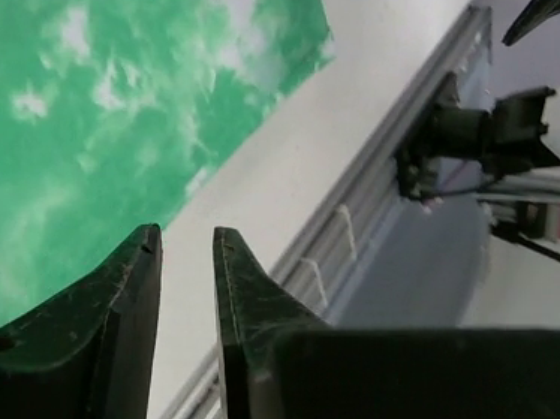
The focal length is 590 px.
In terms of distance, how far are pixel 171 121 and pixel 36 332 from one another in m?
0.193

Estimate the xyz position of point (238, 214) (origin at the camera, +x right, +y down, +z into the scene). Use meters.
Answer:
(-0.029, 0.003, 0.404)

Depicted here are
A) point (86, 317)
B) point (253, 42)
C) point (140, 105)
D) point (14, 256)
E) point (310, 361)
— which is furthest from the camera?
point (253, 42)

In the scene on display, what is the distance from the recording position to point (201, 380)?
400mm

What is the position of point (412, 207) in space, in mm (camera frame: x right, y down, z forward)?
(161, -4, 753)

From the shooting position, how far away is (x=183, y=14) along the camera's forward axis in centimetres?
27.0

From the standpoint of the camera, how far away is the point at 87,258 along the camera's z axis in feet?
0.746

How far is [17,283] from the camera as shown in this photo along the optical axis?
0.647 ft

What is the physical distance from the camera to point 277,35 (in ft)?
1.103

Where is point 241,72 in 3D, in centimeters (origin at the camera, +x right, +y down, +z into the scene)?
(-2.0, -7.2, 30.7)

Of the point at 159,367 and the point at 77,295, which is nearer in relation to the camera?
the point at 77,295

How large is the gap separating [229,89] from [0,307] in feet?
0.520

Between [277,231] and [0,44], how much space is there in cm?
29.6

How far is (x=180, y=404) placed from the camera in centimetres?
38.3

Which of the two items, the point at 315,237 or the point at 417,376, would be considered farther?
the point at 315,237

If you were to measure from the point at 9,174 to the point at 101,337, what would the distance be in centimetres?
13.7

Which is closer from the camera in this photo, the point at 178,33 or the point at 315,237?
the point at 178,33

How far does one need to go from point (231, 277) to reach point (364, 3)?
47.2 centimetres

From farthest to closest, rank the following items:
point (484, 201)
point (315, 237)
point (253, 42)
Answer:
point (484, 201) > point (315, 237) > point (253, 42)

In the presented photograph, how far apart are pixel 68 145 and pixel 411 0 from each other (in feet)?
1.658

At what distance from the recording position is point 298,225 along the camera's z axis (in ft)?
1.598

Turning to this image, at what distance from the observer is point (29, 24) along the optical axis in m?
0.194

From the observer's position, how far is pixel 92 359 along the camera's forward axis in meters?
0.070
